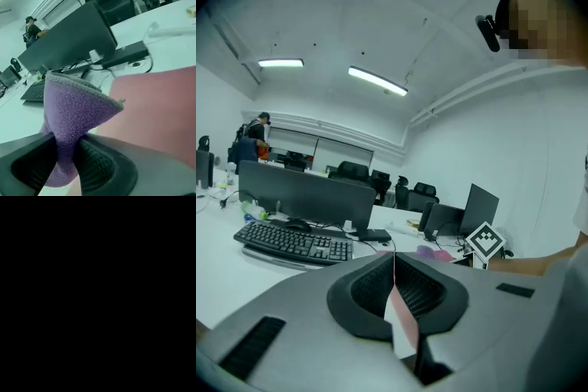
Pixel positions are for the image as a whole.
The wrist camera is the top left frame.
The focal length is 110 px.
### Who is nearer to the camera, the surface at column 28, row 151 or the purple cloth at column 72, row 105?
The surface at column 28, row 151

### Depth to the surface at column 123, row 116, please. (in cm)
~25.7 cm

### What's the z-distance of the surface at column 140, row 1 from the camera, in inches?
~75.2 in

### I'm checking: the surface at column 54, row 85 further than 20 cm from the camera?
Nope

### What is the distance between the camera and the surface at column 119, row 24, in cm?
~81.2 cm

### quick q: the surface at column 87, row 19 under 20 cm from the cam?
Nope

